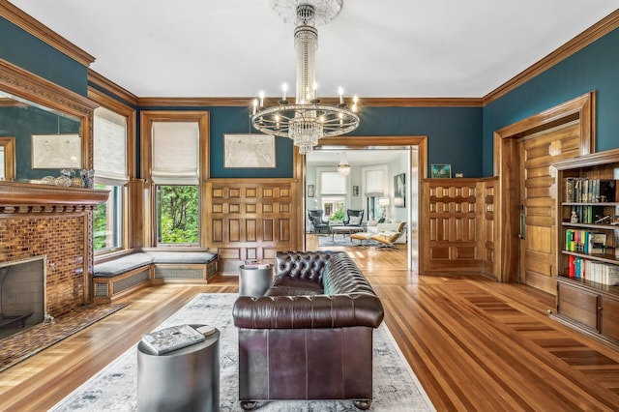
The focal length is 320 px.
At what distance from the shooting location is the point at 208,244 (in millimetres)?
6098

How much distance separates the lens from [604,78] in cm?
359

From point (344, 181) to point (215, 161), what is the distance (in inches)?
354

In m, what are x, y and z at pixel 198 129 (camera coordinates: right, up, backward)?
(-2.09, 1.45, -6.11)

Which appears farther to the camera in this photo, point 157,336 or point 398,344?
point 398,344

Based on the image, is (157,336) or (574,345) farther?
(574,345)

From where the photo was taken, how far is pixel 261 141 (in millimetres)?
6145

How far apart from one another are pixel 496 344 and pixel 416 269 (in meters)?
3.14

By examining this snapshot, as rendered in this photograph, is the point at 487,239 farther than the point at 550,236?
Yes

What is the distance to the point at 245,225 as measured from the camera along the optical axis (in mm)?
6129

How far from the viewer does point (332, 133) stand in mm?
3332

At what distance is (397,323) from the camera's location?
3709 millimetres

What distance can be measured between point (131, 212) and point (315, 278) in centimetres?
387

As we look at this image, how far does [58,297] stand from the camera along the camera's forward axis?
12.7 feet

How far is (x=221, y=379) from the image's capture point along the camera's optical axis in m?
2.50

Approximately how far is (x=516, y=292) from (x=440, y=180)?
228cm

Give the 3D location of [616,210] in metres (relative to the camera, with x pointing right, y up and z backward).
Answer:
(3.15, -0.04, -3.32)

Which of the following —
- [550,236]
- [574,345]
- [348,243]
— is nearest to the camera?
[574,345]

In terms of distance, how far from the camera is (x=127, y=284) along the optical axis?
4.78m

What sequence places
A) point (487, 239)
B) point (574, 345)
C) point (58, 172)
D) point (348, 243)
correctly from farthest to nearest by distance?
point (348, 243) → point (487, 239) → point (58, 172) → point (574, 345)

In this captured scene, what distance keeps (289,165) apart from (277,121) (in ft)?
10.0

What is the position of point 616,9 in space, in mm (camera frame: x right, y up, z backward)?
(3121, 2001, -3289)

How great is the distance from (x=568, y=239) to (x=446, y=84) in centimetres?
303
